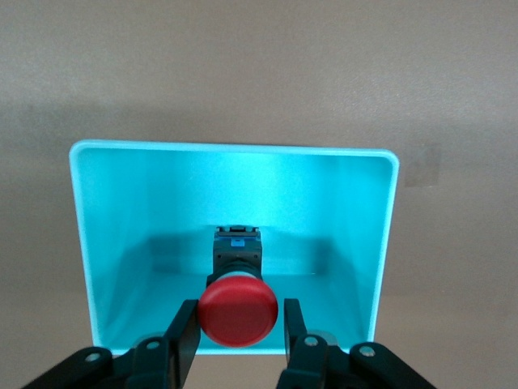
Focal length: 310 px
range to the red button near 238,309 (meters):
0.15
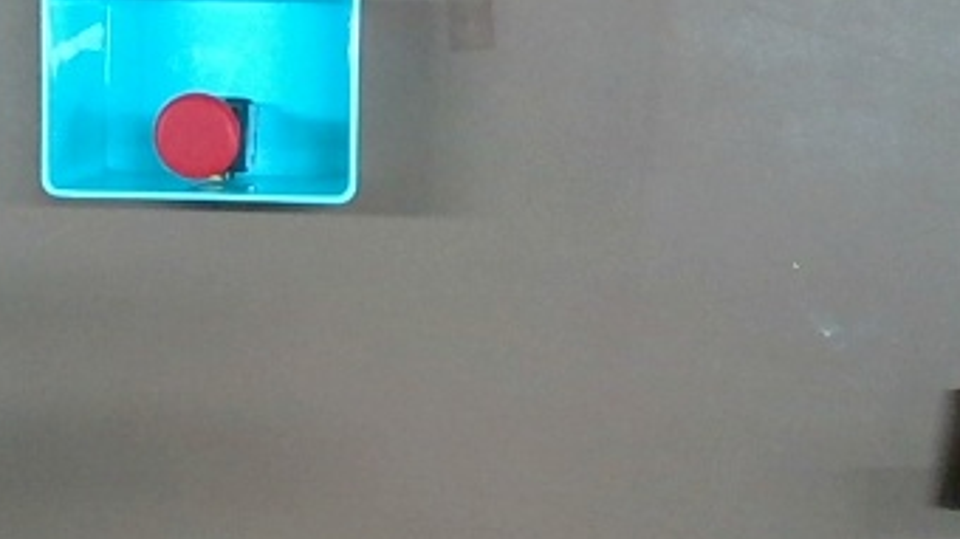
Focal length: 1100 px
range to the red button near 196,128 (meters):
0.49
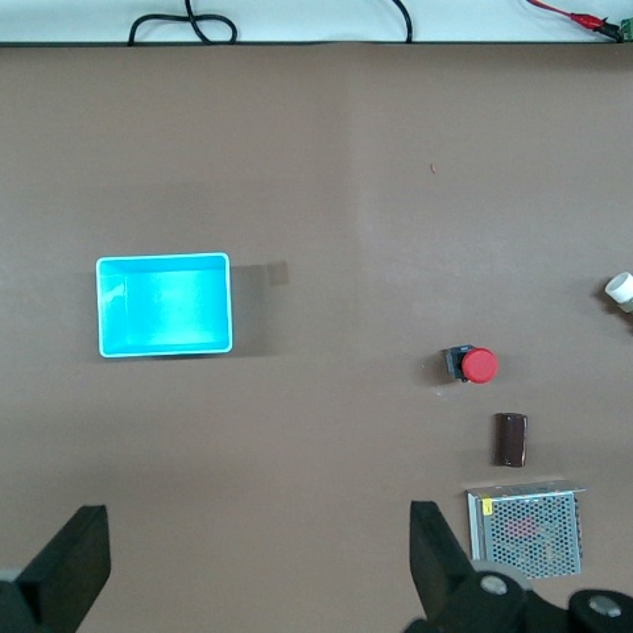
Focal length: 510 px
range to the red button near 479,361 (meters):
0.55
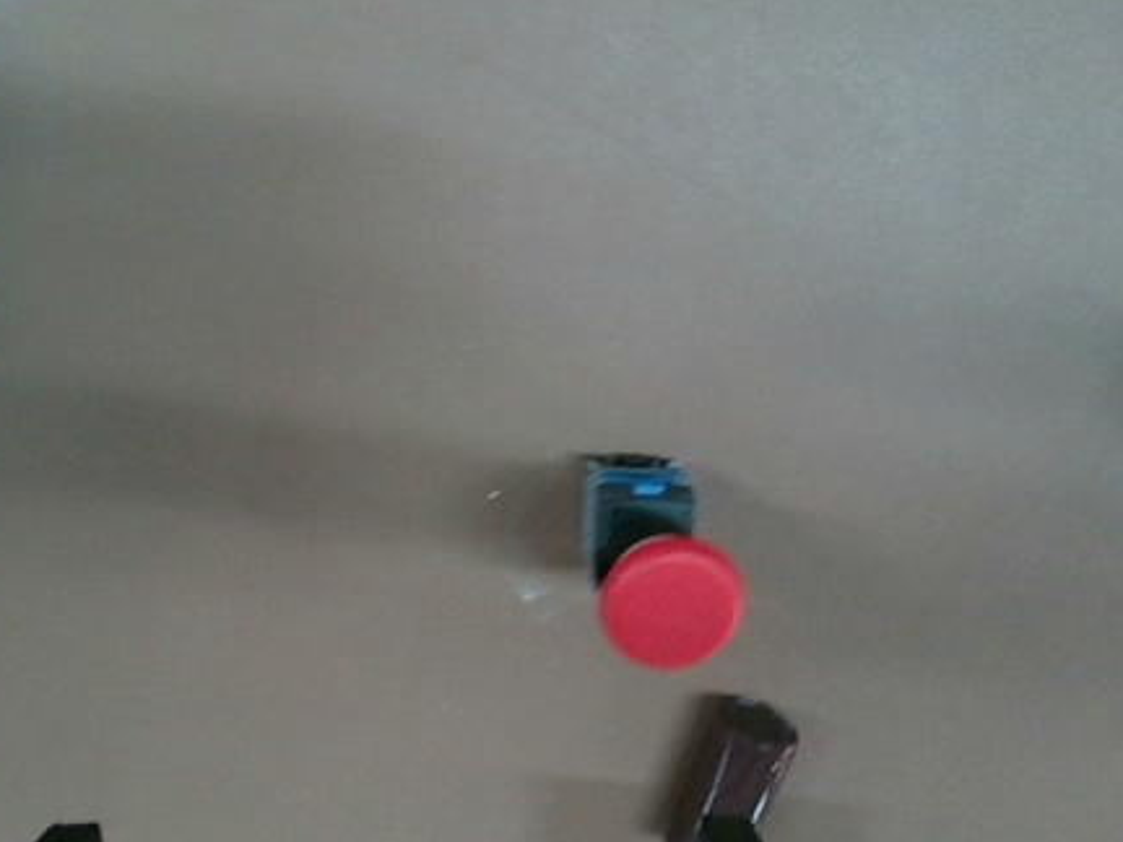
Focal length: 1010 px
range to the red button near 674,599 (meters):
0.27
